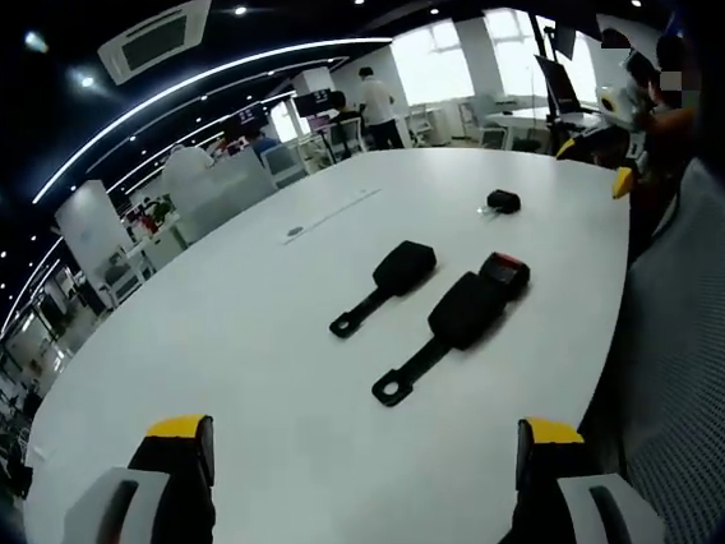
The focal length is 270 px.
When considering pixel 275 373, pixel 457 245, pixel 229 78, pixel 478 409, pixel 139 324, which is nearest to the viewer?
pixel 478 409

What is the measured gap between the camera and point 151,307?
1.783 feet

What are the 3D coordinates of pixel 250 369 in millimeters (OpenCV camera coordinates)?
(-133, 114, 287)

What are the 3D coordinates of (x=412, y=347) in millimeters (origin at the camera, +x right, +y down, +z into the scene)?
(49, 74, 254)

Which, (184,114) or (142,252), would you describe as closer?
(142,252)

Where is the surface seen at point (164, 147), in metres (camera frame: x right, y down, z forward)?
(-4.235, -2.759, 4.200)

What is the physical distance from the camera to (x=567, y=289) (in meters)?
0.245

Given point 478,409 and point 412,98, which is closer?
point 478,409

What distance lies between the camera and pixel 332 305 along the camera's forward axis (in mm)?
343

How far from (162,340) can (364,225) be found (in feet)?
1.485

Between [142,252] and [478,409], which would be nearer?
[478,409]

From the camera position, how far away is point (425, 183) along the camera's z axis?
24.73 inches

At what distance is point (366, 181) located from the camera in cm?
77.3

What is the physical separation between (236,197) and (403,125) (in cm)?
302.9

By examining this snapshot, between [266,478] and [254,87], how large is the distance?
21.245 feet

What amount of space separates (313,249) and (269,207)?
481 millimetres

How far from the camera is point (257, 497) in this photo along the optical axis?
156mm

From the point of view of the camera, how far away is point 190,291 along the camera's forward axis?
52.6 cm

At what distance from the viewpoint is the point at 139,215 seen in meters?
1.961

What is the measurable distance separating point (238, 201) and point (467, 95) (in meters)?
4.159

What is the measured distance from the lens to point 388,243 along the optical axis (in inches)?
17.00

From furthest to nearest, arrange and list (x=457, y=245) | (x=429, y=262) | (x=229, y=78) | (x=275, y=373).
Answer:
1. (x=229, y=78)
2. (x=457, y=245)
3. (x=429, y=262)
4. (x=275, y=373)

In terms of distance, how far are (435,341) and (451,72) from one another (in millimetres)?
4832
